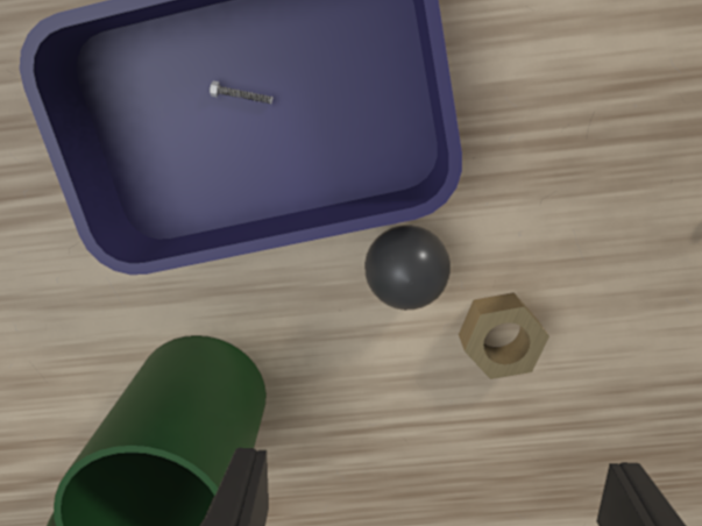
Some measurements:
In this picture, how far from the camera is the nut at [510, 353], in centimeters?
32.0 centimeters, roughly.
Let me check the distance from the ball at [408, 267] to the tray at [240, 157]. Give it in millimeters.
~101 millimeters
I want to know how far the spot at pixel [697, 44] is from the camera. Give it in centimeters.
Roughly 27.7 centimeters.
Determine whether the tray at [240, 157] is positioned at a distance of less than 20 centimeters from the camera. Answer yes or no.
no
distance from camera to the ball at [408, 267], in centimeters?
Close to 27.1 centimeters.
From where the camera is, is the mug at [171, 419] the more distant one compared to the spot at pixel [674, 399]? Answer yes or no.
no
